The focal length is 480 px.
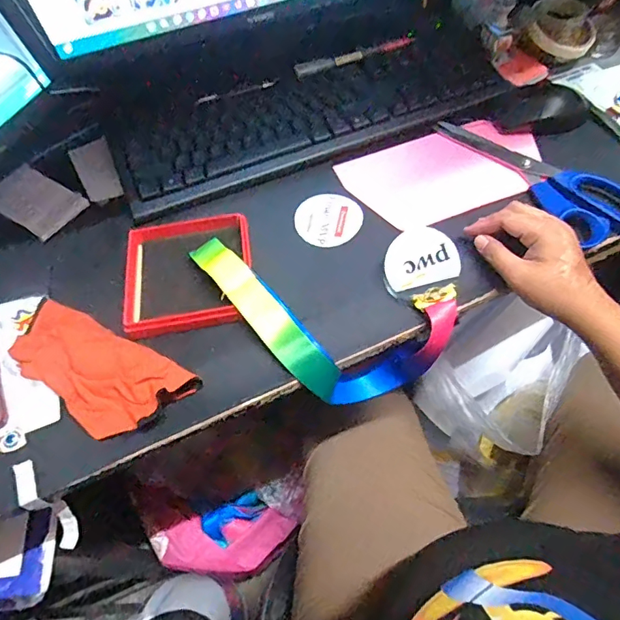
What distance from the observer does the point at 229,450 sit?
2.543ft

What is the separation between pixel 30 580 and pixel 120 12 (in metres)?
0.557

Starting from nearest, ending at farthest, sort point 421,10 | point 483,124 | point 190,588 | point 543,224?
point 543,224
point 483,124
point 421,10
point 190,588

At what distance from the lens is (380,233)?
1.548 feet

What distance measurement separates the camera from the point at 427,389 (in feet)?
2.007

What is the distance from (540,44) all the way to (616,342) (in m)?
0.400

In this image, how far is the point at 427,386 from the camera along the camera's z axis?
607 millimetres

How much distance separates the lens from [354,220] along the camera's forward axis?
481 millimetres

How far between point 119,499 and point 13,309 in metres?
0.381

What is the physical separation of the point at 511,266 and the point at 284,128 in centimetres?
29.3

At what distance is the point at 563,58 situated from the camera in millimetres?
564

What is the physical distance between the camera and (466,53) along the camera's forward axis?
1.851 feet

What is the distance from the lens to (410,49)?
559 mm

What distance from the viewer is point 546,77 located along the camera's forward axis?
1.872 ft

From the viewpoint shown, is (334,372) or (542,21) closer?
(334,372)

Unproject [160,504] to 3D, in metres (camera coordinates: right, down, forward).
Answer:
(-0.220, 0.291, 0.741)

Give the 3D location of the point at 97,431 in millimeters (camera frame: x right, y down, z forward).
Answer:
(-166, 96, 395)

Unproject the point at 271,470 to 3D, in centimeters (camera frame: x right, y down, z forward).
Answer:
(-6.0, 26.1, 78.6)

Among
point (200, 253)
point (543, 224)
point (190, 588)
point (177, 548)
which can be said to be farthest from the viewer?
point (190, 588)

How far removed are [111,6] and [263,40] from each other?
0.499 ft

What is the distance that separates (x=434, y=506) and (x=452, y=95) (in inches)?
18.78

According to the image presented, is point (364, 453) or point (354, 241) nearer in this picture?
point (354, 241)

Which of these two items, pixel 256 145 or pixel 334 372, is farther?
pixel 256 145
